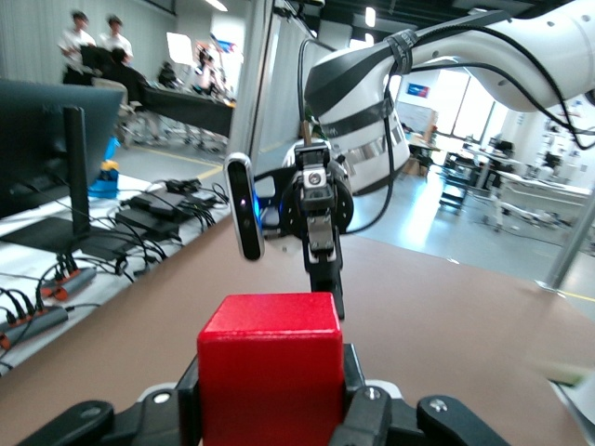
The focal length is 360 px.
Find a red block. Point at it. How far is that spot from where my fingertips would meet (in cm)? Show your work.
Where the fingertips would meet: at (277, 363), depth ~ 16.4 cm
Red block: at (271, 380), depth ~ 12.5 cm
Forward = object depth - fingertip depth = 12.5 - 16.4 = -3.9 cm
Right of the fingertips ~ 0.0 cm
Down from the fingertips ~ -0.9 cm
Distance = sqrt(forward**2 + right**2 + down**2) = sqrt((-3.9)**2 + 0.0**2 + (-0.9)**2) = 4.0 cm
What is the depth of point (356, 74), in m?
0.423
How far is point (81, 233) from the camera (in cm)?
88.9
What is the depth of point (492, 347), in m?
0.858
